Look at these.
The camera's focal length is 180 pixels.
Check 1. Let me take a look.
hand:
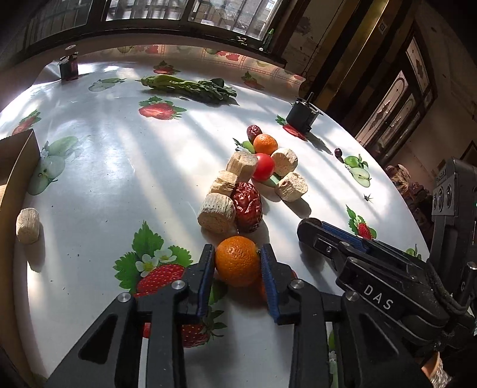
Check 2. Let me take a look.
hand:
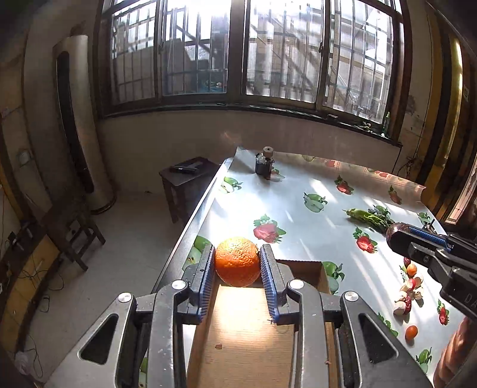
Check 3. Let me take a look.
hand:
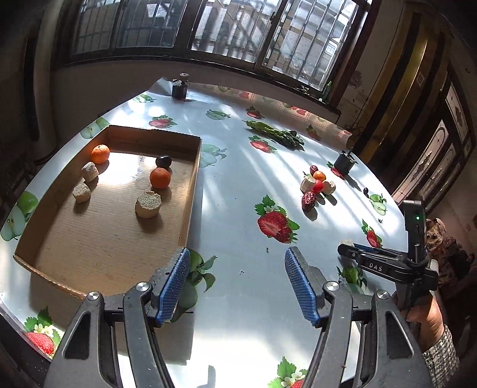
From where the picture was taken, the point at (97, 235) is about 17 cm away.
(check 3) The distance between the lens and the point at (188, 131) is 41 cm.
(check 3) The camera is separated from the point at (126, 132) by 29 cm.
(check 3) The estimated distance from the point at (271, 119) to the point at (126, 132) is 55 cm.
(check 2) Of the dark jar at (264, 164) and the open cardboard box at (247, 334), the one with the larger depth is the dark jar.
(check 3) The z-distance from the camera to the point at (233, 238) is 24 cm.
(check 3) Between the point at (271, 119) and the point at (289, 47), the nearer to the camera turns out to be the point at (271, 119).
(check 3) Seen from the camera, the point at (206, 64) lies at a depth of 101 cm.
